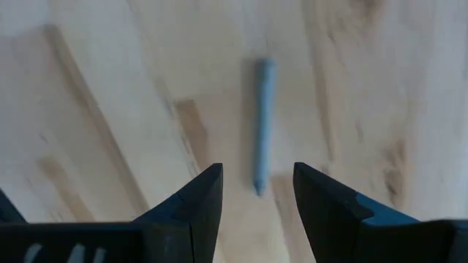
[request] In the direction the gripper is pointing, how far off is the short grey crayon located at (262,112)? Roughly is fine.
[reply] approximately 4 cm
